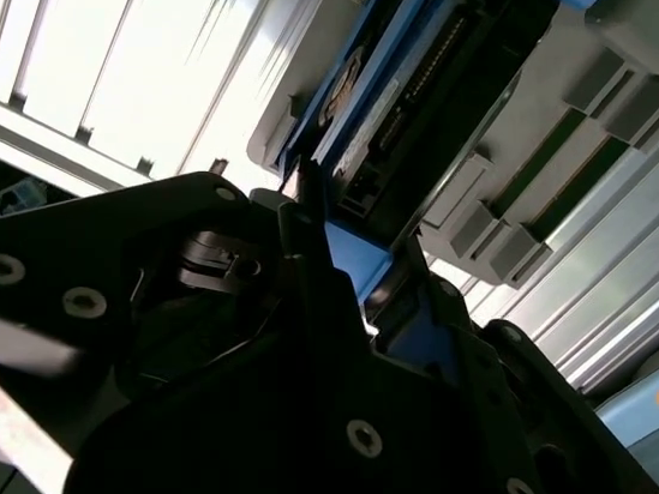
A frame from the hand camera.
Where along the depth axis is the point at (124, 91), counting from the camera? (Unit: mm) Reply in plain English.
Answer:
Close to 269 millimetres.
What is the distance between the camera and the point at (199, 321)? (Unit: mm) Reply in plain English.
Answer:
95 millimetres or so.
Distance of the point at (120, 100) relative to the point at (366, 160)? (Unit: mm) Reply in plain English.
Answer:
205 millimetres or so.
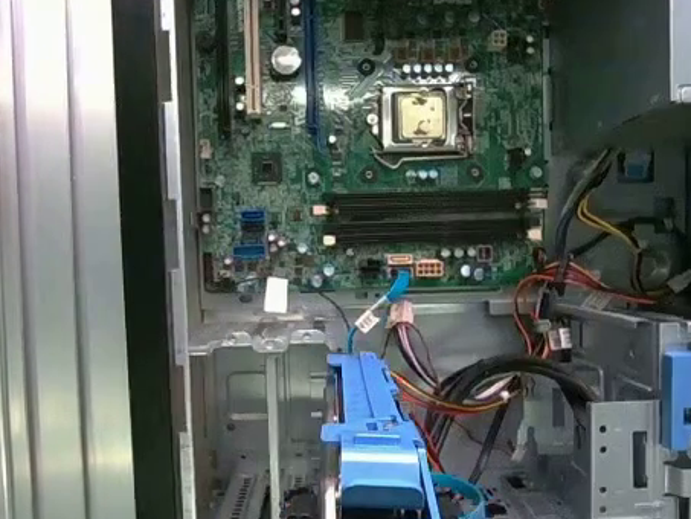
Where along the depth axis is the point at (220, 475), counting from the camera? (Unit: mm) Reply in plain English.
Answer:
Close to 436 millimetres.
What is the distance between the camera and the point at (334, 316)? (Unit: mm) Reply in plain English.
Answer:
432 millimetres or so.
Distance of the point at (220, 475) relative to the point at (519, 357)? (Unit: mm) Reply in plain English.
Answer:
231 millimetres or so.
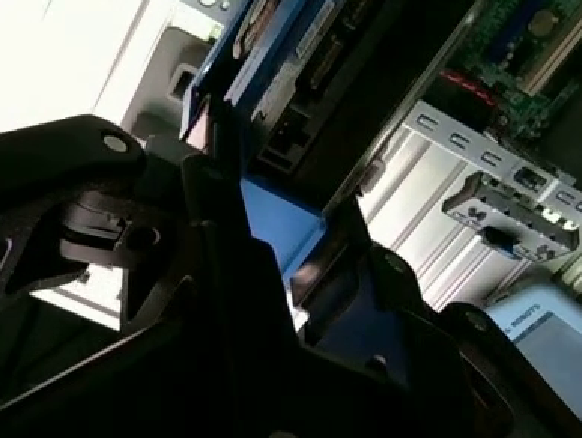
Where along the depth axis is the point at (459, 163), counting from the camera? (Unit: mm) Reply in plain English.
Answer:
Close to 531 millimetres.
What is the distance between the camera and the point at (411, 234)? (Unit: mm) Reply in plain English.
Answer:
565 millimetres or so.
Distance of the point at (113, 30) relative to the point at (459, 163)? (Unit: mm) Reply in plain English.
Answer:
310 millimetres or so.
